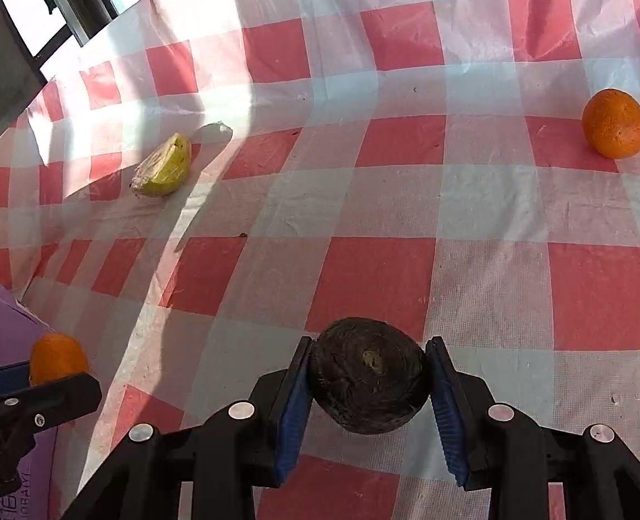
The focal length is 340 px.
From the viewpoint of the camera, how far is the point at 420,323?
14.2cm

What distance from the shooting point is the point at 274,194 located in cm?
22.9

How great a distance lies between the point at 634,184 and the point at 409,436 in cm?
18.7

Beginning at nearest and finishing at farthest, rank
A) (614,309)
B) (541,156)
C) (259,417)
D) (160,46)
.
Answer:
(259,417) < (614,309) < (541,156) < (160,46)

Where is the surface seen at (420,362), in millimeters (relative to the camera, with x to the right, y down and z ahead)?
(32, 34, 105)

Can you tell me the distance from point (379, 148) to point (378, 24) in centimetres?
10.6

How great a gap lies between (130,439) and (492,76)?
0.961ft

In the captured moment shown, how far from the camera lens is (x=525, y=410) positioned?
0.344ft

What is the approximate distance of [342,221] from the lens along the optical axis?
0.630 ft

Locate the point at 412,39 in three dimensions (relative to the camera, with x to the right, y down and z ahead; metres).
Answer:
(0.065, -0.171, 0.217)

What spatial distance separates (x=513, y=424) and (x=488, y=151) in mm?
170

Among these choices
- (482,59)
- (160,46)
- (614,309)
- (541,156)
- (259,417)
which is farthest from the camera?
(160,46)

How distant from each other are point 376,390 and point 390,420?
0.036 feet

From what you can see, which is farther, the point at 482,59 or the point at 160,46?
the point at 160,46

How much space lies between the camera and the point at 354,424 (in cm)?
9.7

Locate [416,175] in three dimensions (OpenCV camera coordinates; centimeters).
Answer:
(5.6, -5.0, 19.3)

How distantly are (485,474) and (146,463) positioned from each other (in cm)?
7.6

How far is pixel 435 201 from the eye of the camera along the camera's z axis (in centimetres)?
17.7

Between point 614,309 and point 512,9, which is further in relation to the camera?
point 512,9

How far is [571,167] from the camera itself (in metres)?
0.156

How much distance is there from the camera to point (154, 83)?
28.8 cm

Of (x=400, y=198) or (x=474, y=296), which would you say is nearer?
(x=474, y=296)

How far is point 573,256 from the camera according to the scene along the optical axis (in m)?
0.129
